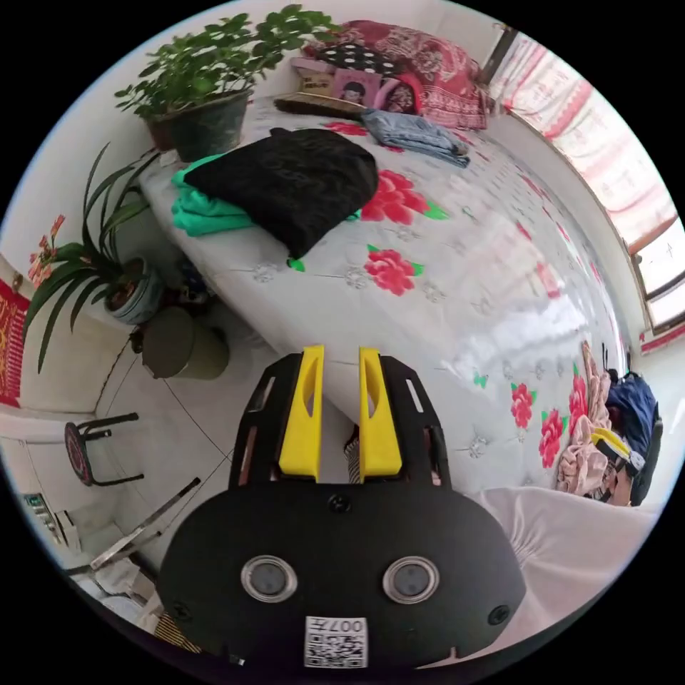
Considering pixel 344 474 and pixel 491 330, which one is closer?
pixel 491 330

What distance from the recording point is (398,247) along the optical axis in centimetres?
29.3

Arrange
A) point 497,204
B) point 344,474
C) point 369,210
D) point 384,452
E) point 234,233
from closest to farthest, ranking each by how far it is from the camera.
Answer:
point 384,452 → point 234,233 → point 369,210 → point 497,204 → point 344,474

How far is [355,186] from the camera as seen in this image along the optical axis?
0.226 m

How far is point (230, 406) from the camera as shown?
0.955 metres

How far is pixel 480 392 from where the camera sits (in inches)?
10.09

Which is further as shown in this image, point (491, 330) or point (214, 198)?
point (491, 330)

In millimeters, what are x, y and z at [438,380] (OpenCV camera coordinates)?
(125, 43, 248)

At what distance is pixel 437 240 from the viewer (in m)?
0.312

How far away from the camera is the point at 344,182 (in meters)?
0.217

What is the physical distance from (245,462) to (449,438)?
10.34 inches

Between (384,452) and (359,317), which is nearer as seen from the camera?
(384,452)

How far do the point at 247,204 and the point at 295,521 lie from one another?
29.5 cm

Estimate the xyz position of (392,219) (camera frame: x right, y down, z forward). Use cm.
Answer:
(8.5, -22.6, 30.6)

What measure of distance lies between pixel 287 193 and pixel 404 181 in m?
0.310

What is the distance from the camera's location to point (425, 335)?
10.29 inches

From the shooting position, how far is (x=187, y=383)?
93.6 cm

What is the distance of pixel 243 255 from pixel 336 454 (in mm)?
1023

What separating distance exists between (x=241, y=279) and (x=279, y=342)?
0.102m

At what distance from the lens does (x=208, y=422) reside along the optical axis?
36.22 inches

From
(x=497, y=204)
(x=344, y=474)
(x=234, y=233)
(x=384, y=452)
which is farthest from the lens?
(x=344, y=474)

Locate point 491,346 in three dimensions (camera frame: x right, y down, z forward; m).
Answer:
(0.246, -0.003, 0.282)

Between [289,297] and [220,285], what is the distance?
12.5cm
